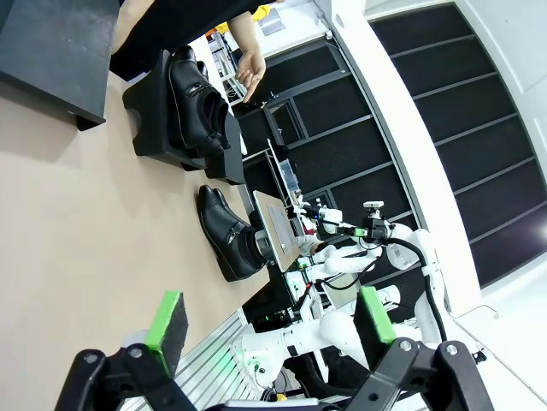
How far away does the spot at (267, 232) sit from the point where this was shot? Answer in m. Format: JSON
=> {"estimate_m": 2.06}
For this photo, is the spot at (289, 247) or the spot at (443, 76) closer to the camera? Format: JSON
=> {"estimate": "spot at (289, 247)"}
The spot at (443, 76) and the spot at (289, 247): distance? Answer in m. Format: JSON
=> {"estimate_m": 4.01}
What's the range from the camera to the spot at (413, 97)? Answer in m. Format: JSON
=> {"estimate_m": 4.35}
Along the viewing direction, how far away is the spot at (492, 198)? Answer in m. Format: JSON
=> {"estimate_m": 3.98}
